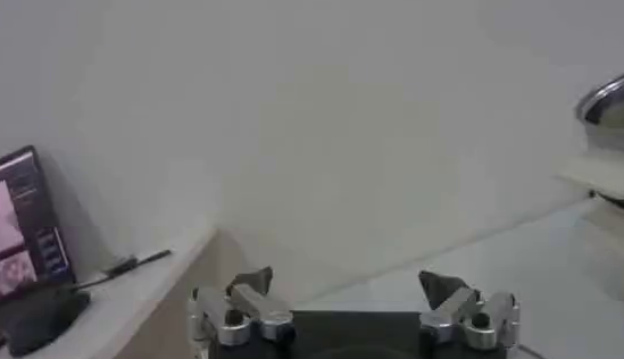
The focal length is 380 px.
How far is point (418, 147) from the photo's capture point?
611 millimetres

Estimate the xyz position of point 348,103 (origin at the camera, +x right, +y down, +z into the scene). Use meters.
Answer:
(0.059, -0.121, 0.601)

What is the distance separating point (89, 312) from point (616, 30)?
0.82 meters

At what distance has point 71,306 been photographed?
46.8cm

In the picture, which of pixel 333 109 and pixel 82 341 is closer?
pixel 82 341

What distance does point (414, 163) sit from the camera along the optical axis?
2.030 ft

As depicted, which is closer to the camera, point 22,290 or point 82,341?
point 82,341

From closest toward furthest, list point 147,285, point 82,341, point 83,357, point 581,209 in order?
point 83,357, point 82,341, point 147,285, point 581,209

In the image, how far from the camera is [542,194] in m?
0.61

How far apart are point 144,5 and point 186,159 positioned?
24.7 centimetres

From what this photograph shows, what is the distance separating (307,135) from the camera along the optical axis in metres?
0.62

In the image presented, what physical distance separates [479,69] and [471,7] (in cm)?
9.1

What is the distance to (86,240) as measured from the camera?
0.72 metres

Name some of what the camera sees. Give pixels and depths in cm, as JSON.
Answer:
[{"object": "screen", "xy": [7, 230], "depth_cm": 66.5}]

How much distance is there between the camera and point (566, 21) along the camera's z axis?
0.54 meters

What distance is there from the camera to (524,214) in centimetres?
62.3

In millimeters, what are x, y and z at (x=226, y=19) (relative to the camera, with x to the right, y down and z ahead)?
(-130, -245, 582)

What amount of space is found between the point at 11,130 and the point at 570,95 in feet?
3.04
